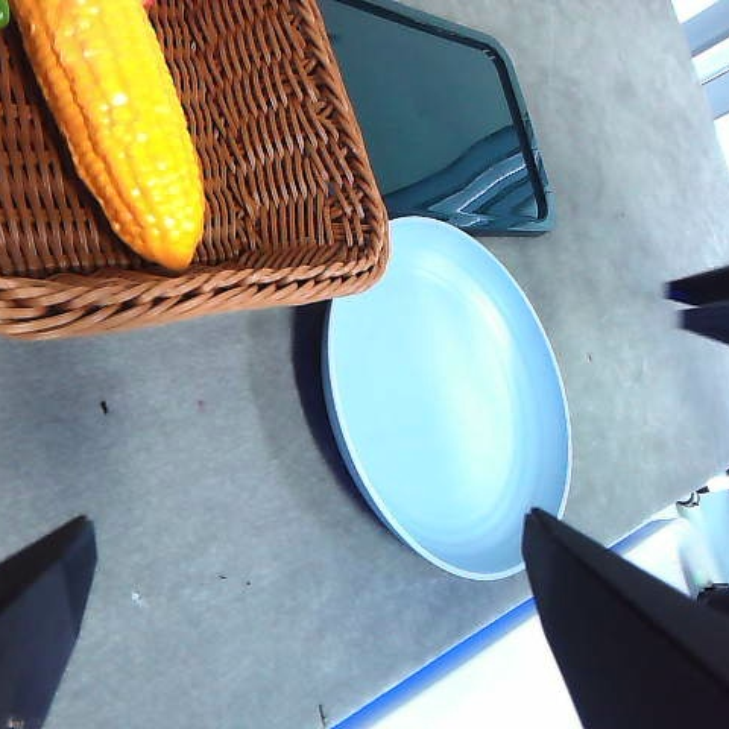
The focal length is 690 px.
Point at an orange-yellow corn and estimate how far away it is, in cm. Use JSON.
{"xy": [93, 49], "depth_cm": 24.8}
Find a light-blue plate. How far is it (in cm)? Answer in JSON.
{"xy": [444, 388], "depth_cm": 41.0}
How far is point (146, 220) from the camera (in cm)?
25.4
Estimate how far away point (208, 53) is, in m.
0.334
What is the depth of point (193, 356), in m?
0.305
